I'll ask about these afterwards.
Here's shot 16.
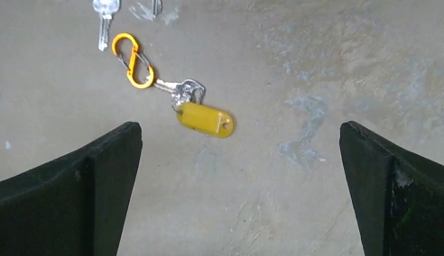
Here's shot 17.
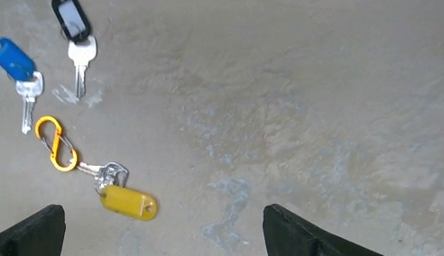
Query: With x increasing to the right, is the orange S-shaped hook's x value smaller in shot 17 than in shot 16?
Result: yes
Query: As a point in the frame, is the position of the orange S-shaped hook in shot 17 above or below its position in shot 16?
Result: below
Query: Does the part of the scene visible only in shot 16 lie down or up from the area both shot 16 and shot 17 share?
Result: down
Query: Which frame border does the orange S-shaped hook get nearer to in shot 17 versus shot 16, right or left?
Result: left
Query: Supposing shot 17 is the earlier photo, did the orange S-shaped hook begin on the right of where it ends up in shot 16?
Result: no
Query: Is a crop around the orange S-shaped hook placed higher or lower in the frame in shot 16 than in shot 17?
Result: higher
